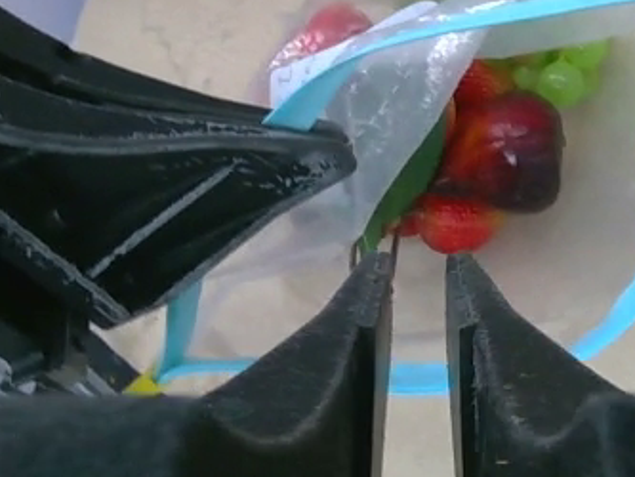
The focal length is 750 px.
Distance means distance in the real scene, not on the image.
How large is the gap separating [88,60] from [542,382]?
0.535 ft

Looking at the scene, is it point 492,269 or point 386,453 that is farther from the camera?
point 492,269

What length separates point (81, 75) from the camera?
200 millimetres

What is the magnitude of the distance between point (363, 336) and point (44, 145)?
0.112 metres

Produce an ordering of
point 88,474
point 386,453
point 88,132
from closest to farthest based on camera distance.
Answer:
point 88,474, point 386,453, point 88,132

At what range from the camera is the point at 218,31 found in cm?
54.0

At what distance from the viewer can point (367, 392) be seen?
8.6 cm

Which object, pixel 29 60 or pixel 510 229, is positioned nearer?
pixel 29 60

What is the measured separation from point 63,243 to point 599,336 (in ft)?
0.708

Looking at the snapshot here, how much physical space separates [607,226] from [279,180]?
0.172 metres

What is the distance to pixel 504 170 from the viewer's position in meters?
0.280

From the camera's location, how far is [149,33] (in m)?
0.602

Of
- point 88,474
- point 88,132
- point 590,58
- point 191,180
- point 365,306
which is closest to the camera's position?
point 88,474

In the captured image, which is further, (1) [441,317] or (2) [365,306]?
(1) [441,317]

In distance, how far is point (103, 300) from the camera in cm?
21.7

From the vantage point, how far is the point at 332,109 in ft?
0.711

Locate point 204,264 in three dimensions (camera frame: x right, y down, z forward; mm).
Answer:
(-32, 7, 223)

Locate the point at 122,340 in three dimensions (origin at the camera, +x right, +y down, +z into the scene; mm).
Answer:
(-138, 72, 569)

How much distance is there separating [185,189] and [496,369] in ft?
0.460

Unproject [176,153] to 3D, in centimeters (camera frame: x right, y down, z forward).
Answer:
(-3.7, -2.3, 20.3)

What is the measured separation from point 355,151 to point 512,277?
0.154 meters

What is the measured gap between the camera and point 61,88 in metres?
0.196

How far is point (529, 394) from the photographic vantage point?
0.258ft
